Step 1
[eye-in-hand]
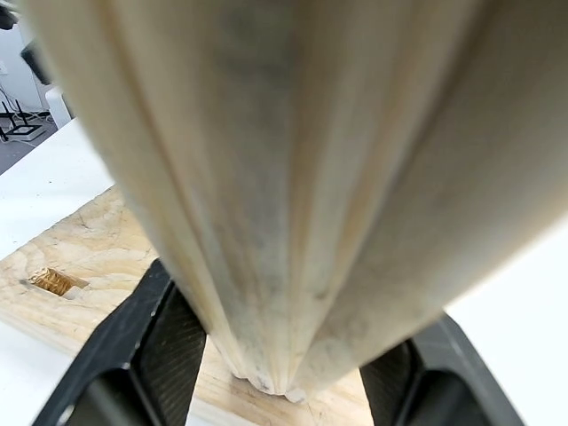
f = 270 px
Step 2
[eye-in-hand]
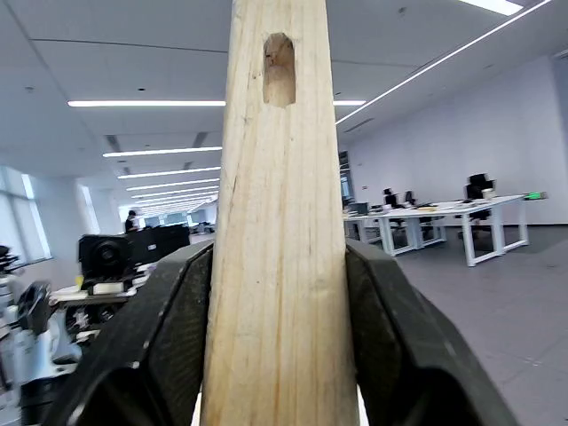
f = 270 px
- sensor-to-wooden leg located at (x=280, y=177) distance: 0.085 m
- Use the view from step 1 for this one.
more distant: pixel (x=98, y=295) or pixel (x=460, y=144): pixel (x=98, y=295)
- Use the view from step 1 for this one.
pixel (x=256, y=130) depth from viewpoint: 0.046 m
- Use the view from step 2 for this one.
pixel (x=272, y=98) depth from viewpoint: 0.093 m
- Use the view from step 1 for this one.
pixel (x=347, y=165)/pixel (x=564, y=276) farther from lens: pixel (x=564, y=276)
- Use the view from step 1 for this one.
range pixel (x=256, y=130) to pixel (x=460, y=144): 0.033 m
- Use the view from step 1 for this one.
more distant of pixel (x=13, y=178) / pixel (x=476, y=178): pixel (x=13, y=178)
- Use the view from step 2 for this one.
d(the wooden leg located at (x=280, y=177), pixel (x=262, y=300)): 0.038 m
